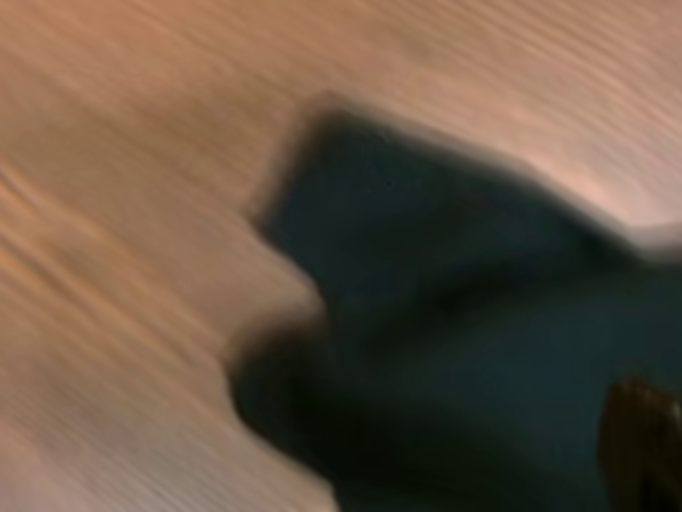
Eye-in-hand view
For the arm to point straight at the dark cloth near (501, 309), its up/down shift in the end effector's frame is 0.066 m down.
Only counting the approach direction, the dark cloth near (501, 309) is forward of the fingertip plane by 0.105 m.
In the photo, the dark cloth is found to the right of the gripper.
